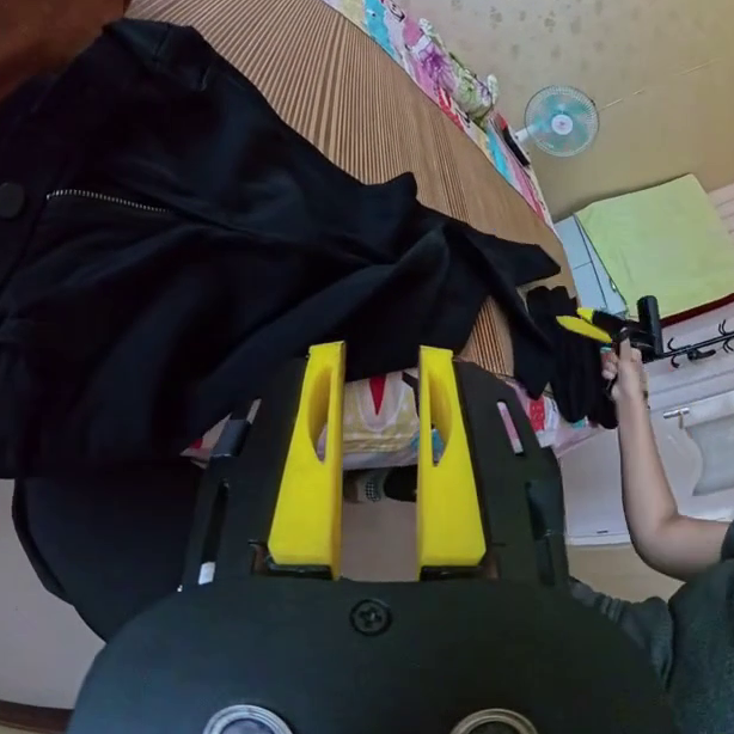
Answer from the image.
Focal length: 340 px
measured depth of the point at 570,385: 69.4cm
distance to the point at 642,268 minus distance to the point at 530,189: 36.4cm
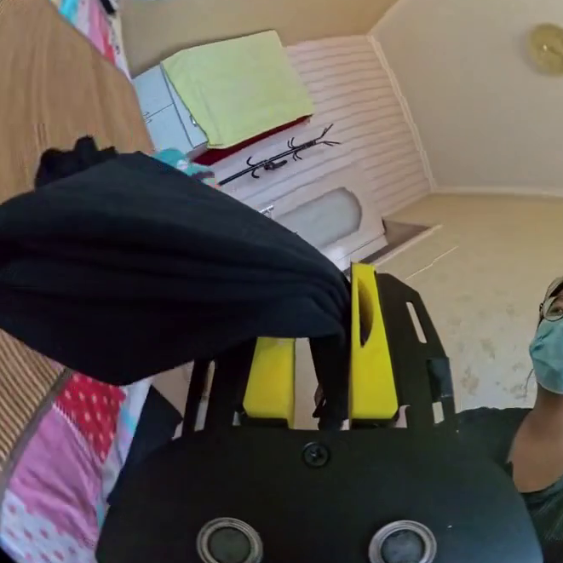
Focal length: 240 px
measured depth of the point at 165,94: 134.9cm
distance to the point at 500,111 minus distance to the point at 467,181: -66.5cm
